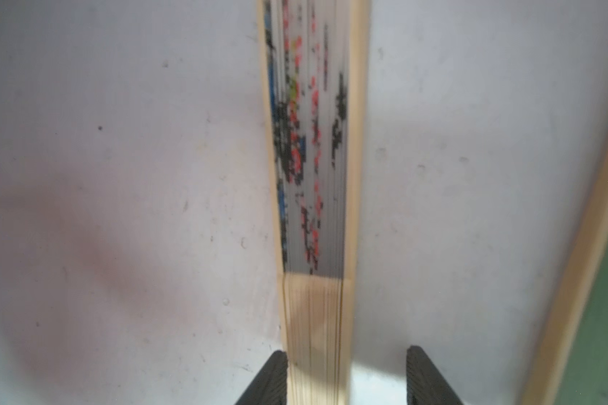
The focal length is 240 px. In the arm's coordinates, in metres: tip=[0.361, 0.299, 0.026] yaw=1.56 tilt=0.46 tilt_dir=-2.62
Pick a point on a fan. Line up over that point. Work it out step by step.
Fan: pixel (316, 318)
Where the gripper would land: (324, 350)
Offset right in the picture: about -0.003 m
Offset up in the picture: about 0.012 m
Picture right, in the arm's axes = (cos(yaw), sin(yaw)) = (cos(1.56), sin(1.56)) = (0.011, 1.000)
Picture up, in the arm's axes = (-sin(yaw), cos(yaw)) = (-1.000, 0.011)
Move = offset right * picture right + offset up * picture up = -0.003 * (0.011, 1.000) + 0.012 * (-1.000, 0.011) = (-0.012, -0.003) m
Target = tip + move = (0.361, 0.299) + (-0.012, -0.003) = (0.349, 0.296) m
Length of the move = sqrt((-0.012)^2 + (-0.003)^2) = 0.012 m
Lined up before the move (within 0.02 m)? 0.012 < 0.02, so yes
